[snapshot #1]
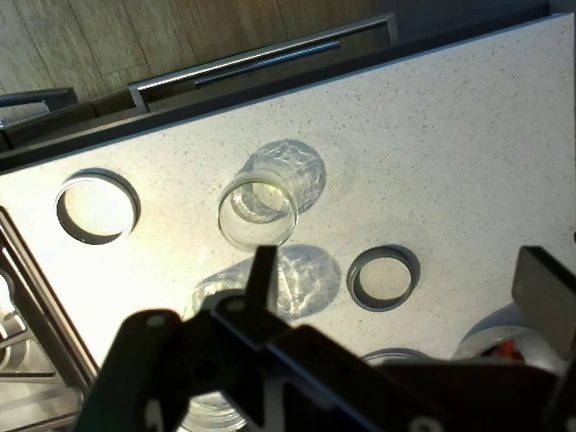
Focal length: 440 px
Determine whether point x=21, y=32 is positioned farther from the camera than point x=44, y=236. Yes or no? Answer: Yes
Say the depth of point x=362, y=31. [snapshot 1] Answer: 532 mm
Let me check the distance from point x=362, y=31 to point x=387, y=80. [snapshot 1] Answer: 95 mm
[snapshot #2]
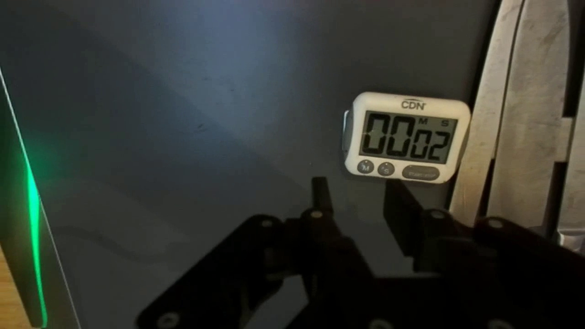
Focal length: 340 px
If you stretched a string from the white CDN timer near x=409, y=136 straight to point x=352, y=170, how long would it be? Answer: 47 mm
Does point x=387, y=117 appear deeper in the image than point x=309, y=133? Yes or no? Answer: No
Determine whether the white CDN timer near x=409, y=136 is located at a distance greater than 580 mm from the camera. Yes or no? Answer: No
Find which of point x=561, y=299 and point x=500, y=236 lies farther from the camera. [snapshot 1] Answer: Point x=500, y=236
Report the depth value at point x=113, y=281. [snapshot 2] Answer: 351 mm
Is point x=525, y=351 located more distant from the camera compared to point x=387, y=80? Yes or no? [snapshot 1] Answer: Yes
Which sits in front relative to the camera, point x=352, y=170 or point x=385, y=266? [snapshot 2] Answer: Point x=352, y=170
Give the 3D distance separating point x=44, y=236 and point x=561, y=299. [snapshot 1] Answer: 540 mm
